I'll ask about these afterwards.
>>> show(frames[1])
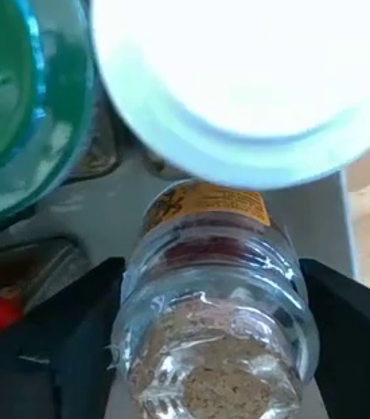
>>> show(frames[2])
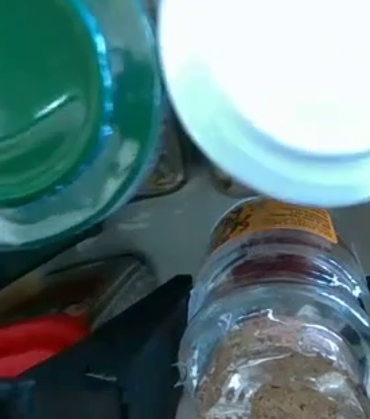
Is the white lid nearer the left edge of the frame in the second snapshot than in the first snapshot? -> No.
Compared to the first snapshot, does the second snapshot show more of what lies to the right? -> No.
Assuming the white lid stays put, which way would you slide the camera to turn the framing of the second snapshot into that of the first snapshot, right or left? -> Right.
